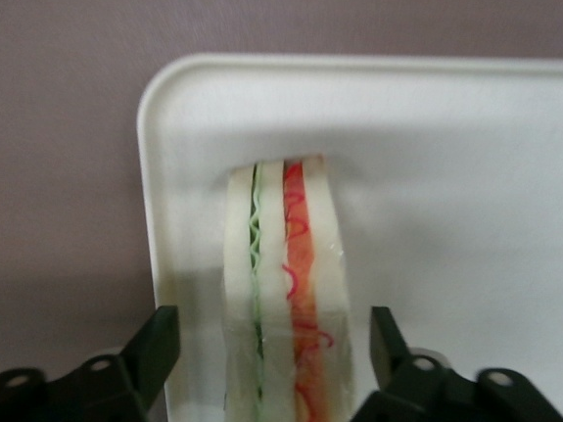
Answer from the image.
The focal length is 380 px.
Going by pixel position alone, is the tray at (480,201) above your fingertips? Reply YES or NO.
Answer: YES.
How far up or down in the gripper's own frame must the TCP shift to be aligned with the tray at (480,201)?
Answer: The up/down offset of the tray at (480,201) from the tool axis, in the tool frame, is 4.2cm up.
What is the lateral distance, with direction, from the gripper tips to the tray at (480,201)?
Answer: To be in line with the tray at (480,201), the fingertips should slide 10.6cm right.
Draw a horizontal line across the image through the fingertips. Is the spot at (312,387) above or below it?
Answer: The spot at (312,387) appears below the fingertips in the image.
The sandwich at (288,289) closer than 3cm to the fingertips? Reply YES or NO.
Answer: YES
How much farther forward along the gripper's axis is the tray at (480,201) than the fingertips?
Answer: The fingertips would draw even with the tray at (480,201) after a forward move of 4.7cm.
